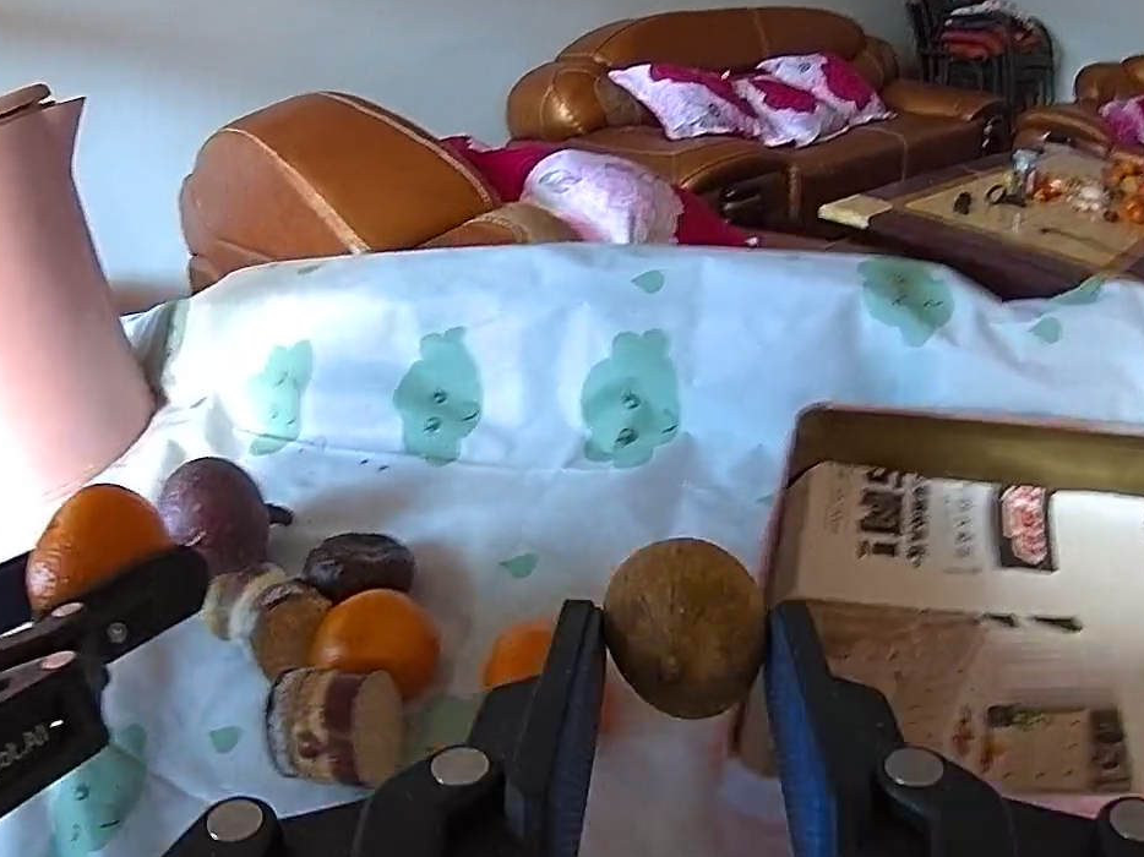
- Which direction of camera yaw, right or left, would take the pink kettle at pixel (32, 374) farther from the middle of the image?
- Right.
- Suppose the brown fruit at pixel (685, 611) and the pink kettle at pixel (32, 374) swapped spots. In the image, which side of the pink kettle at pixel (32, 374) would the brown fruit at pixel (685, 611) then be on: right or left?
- Left.
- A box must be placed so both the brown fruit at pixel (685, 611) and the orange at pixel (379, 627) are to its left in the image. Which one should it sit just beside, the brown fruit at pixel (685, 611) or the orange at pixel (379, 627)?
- The brown fruit.
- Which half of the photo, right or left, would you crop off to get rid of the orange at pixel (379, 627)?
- Left.
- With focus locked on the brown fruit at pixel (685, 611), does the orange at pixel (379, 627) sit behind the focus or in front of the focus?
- Behind the focus.
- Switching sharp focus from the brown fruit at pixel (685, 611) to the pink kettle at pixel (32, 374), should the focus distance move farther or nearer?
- Farther.
